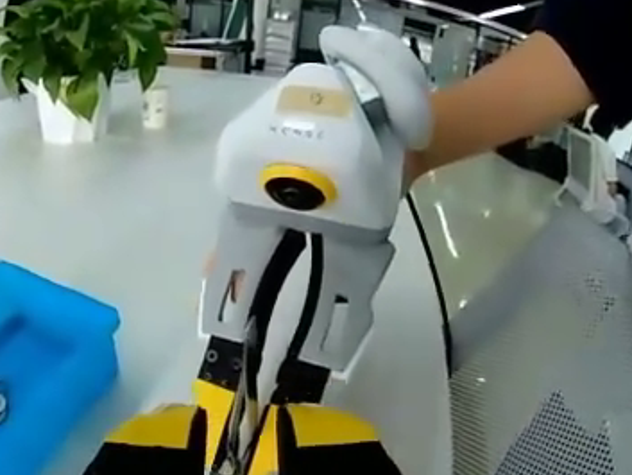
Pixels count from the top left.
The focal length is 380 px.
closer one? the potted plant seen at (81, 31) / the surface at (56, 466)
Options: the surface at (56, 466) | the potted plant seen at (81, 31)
the surface at (56, 466)

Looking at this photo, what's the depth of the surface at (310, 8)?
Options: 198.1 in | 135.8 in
198.1 in

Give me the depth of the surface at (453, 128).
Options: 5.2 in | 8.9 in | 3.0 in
8.9 in

